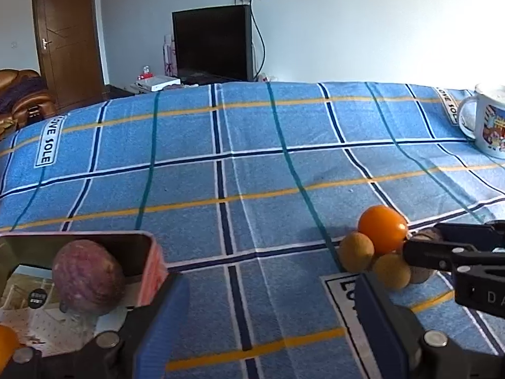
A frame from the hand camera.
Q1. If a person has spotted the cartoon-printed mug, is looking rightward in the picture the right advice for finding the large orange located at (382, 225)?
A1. No

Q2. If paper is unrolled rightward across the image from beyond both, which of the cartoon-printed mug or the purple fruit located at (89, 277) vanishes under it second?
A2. The cartoon-printed mug

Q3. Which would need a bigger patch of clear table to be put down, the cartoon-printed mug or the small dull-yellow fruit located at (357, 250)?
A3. The cartoon-printed mug

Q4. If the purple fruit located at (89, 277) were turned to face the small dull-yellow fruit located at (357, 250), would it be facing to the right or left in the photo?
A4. Right

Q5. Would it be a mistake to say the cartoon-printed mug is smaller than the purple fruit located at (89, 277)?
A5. Yes

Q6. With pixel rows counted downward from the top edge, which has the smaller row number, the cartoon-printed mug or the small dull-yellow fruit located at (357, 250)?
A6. The cartoon-printed mug

